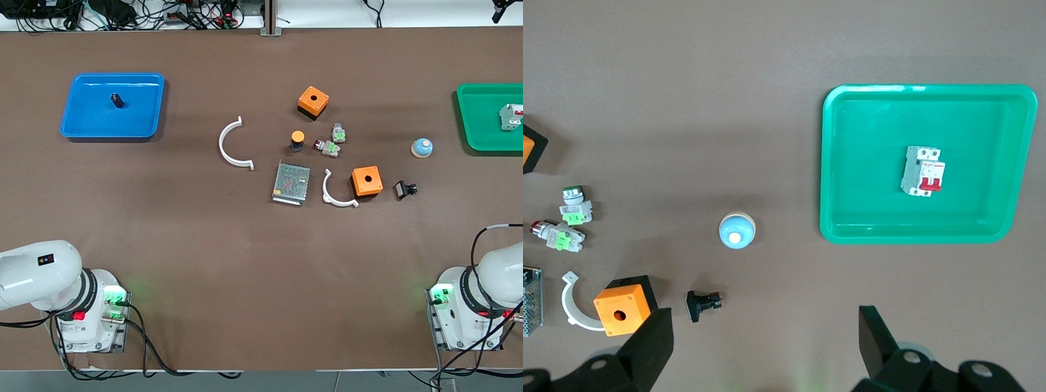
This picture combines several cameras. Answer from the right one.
does the gripper need to shift left to line up with the green tray at (850,163)
no

Still short of the green tray at (850,163) after the jaws advance 20 cm straight ahead?
yes

Report the green tray at (850,163)'s offset above or below the gripper's aim line in the end effector's frame. Report lengths in cm.
7.3 up

